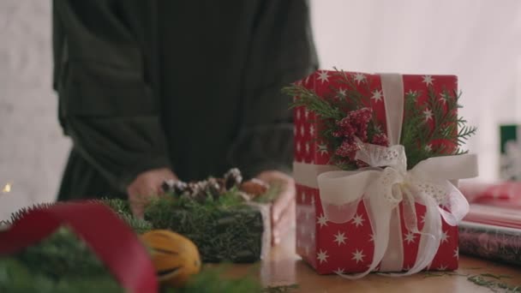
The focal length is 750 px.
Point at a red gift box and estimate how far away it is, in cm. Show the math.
Pixel: (357, 230)
Edge pixels: (354, 74), (357, 271)
Span in the image = √((357 − 354)² + (271 − 74)²) = 197 px
Physical span ≈ 24.0 cm
Depth = focal length × physical span / span in the image = 750 × 24.0 / 197 = 91.4 cm
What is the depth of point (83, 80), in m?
1.271
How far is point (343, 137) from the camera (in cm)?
88.4
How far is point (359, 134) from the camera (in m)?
0.876
